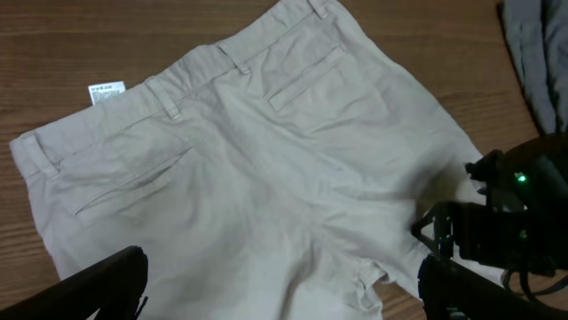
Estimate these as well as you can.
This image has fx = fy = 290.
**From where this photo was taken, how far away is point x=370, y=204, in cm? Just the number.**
38.6

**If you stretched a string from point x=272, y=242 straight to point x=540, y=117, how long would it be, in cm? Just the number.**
51.5

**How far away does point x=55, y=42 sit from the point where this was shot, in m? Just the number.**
0.328

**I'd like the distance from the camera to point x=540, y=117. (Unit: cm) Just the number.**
50.1

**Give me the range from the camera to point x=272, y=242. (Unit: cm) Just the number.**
36.0

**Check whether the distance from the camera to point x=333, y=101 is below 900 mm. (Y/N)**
Y

